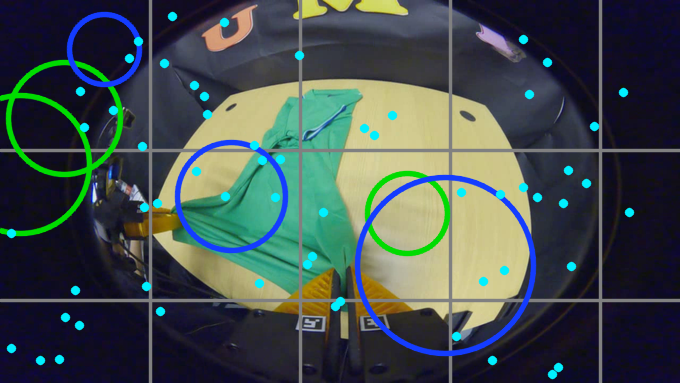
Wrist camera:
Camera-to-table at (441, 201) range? It's roughly 9.9 inches from the lens.
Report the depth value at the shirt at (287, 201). Approximately 10.8 inches.
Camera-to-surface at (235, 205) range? The surface at (235, 205) sits about 10.9 inches away.
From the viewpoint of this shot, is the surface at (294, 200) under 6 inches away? no
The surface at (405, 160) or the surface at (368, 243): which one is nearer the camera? The nearer one is the surface at (368, 243).
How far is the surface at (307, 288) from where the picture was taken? 4.2 inches, roughly.
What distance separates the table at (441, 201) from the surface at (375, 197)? Around 4.5 inches, point to point.
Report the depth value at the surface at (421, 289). About 7.7 inches from the camera.
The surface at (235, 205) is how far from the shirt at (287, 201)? Somewhere around 4.3 inches.
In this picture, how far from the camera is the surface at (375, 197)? I'd estimate 10.5 inches.
